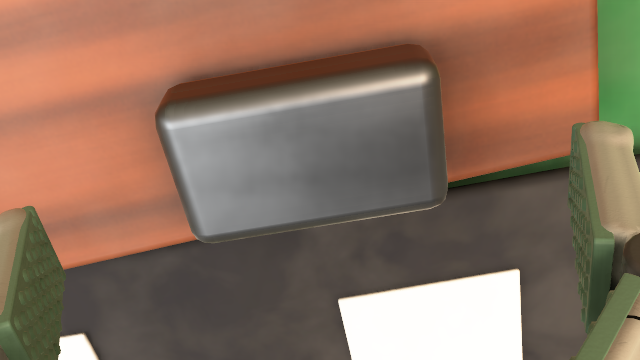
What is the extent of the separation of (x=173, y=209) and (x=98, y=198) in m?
0.031

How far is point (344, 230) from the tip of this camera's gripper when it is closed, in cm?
11.9

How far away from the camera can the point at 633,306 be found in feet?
0.305

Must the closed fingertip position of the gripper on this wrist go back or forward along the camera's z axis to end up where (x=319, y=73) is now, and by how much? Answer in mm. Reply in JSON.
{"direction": "forward", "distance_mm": 41}

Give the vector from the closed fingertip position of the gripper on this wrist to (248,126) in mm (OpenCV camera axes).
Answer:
(-20, -24, 41)

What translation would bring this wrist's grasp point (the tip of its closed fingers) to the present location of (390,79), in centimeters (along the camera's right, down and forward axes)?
(2.7, -3.9, 3.6)

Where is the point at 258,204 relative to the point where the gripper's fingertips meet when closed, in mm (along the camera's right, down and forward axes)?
(-18, 3, 57)

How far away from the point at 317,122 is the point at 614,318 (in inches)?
4.91

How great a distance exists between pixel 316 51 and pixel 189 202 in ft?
0.237

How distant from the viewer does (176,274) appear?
0.936 ft

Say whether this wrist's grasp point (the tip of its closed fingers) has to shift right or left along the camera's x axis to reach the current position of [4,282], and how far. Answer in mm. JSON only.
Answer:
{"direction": "left", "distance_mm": 63}

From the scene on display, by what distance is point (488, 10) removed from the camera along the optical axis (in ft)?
0.696

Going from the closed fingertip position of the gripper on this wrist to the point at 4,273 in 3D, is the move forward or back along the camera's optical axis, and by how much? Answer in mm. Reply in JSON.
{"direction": "back", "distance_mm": 30}

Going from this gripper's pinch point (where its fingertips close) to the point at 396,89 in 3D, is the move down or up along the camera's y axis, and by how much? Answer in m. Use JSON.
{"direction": "up", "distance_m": 0.036}

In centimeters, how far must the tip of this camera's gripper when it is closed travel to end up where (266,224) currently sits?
6.4

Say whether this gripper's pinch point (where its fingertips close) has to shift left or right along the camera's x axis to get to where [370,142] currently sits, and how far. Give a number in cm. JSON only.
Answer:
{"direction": "right", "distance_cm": 2.2}

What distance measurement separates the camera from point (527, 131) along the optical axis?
0.777 ft

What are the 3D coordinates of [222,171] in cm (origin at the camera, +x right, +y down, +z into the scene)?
(-3.4, -0.3, 20.8)

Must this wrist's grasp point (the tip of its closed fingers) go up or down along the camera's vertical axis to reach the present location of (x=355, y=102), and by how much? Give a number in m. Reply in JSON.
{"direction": "up", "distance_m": 0.032}

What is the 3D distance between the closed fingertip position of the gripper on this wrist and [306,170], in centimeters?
5.2
